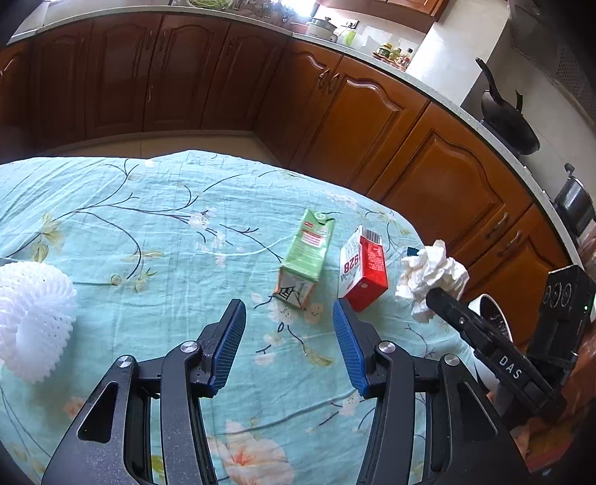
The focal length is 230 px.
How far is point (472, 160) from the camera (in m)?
0.483
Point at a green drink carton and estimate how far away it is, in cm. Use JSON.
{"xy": [301, 268], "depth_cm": 17.8}
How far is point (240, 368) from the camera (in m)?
0.151
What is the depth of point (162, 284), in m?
0.168
